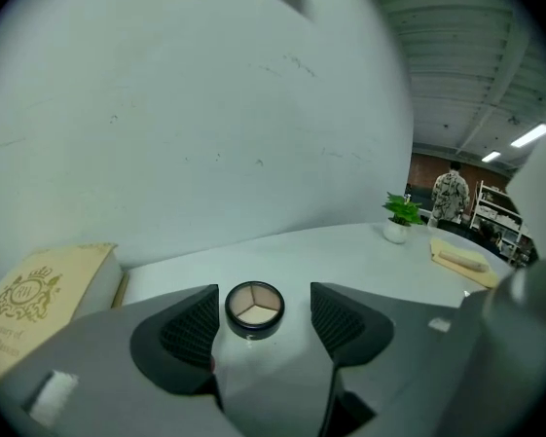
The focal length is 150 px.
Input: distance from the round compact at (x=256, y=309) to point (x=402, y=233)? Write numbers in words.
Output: thirty centimetres
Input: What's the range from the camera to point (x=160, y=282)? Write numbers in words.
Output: thirteen centimetres
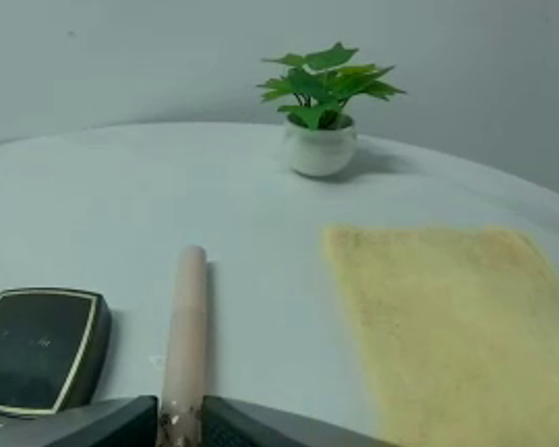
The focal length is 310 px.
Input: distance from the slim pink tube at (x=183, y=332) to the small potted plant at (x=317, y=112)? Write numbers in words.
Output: sixteen centimetres
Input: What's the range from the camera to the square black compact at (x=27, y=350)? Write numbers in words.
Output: ten centimetres
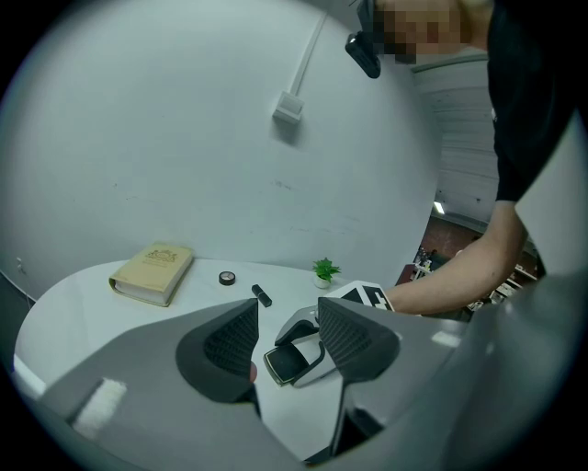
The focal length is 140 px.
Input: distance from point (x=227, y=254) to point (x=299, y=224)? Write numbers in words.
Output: thirty centimetres
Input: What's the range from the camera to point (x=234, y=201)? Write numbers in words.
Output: forty-four centimetres
